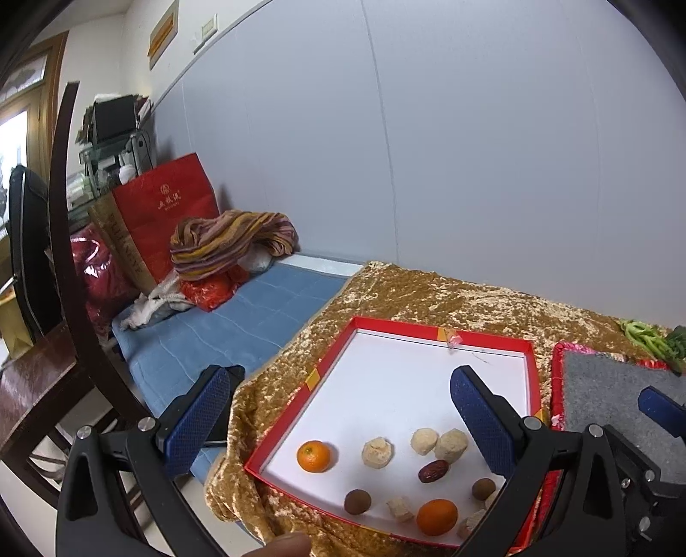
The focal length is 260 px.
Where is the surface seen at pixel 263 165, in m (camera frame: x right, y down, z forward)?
(-0.200, -0.326, 0.620)

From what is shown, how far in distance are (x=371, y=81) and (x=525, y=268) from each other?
0.438 metres

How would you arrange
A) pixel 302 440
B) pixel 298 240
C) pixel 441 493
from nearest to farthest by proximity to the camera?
pixel 441 493 → pixel 302 440 → pixel 298 240

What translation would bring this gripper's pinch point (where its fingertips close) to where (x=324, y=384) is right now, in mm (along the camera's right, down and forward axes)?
(-19, 82, 183)

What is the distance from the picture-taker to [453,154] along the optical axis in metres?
0.373

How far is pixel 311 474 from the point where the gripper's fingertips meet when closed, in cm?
16.5

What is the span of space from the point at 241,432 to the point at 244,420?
2.2 cm

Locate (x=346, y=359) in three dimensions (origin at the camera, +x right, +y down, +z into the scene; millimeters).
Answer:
(8, 93, 346)

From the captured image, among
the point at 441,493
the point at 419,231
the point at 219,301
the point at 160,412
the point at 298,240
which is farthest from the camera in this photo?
the point at 298,240

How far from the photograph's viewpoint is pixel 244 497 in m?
0.165

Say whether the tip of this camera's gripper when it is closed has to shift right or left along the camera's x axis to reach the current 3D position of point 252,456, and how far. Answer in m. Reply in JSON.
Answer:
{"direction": "left", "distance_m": 0.083}

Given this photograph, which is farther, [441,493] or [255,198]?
[255,198]

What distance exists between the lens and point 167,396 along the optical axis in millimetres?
304

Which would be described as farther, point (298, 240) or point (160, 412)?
point (298, 240)

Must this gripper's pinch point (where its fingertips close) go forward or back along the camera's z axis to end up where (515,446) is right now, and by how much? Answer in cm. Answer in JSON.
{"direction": "back", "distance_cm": 7.5}

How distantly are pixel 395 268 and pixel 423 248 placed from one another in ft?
0.234

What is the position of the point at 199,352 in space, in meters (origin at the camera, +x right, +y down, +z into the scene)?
(-0.239, 0.106, 0.397)

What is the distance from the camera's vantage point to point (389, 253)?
0.541 metres

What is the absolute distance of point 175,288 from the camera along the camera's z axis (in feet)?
1.697

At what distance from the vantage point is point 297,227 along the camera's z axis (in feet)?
2.147

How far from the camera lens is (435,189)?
42.3cm

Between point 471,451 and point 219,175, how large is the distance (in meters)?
0.923

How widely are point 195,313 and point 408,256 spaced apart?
0.464 meters

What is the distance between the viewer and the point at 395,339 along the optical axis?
0.366m

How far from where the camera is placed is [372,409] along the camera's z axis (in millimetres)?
272

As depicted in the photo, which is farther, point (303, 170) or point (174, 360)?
point (303, 170)

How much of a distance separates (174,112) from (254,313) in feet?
3.150
